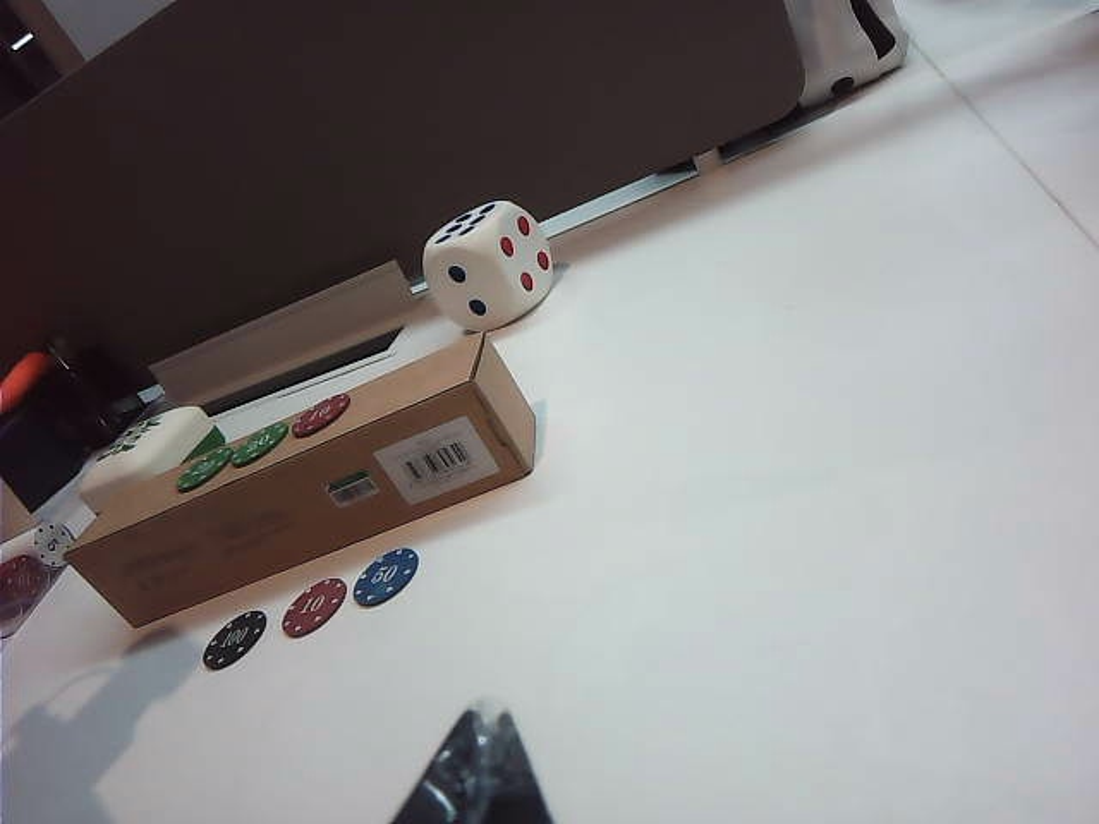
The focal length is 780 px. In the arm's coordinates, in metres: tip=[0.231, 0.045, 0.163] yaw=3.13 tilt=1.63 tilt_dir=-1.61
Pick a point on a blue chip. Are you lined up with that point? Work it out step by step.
Blue chip: pixel (387, 575)
Where the gripper would land, going straight down: below the image
Gap right in the image ≈ -0.165 m
Gap up in the image ≈ 0.258 m
Image right, in the arm's axes = (cos(yaw), sin(yaw)) = (cos(3.13), sin(3.13)) = (-1.000, 0.012)
Image up, in the arm's axes = (-sin(yaw), cos(yaw)) = (-0.012, -1.000)
Move = gap right × image right + gap up × image up = -0.165 × (-1.000, 0.012) + 0.258 × (-0.012, -1.000) = (0.162, -0.260) m
Goal = tip + move = (0.231, 0.045) + (0.162, -0.260) = (0.393, -0.215) m
Length of the move = √(0.162² + (-0.260)²) = 0.306 m
Lined up (within 0.02 m)? 0.306 ≥ 0.02, so no
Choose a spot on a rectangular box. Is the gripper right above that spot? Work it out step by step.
Rectangular box: pixel (260, 524)
Where the gripper would land, going straight down: below the image
Gap right in the image ≈ -0.243 m
Gap up in the image ≈ 0.305 m
Image right, in the arm's axes = (cos(yaw), sin(yaw)) = (cos(3.13), sin(3.13)) = (-1.000, 0.012)
Image up, in the arm's axes = (-sin(yaw), cos(yaw)) = (-0.012, -1.000)
Move = gap right × image right + gap up × image up = -0.243 × (-1.000, 0.012) + 0.305 × (-0.012, -1.000) = (0.239, -0.308) m
Goal = tip + move = (0.231, 0.045) + (0.239, -0.308) = (0.470, -0.263) m
Length of the move = √(0.239² + (-0.308)²) = 0.390 m
Lined up (within 0.02 m)? 0.390 ≥ 0.02, so no
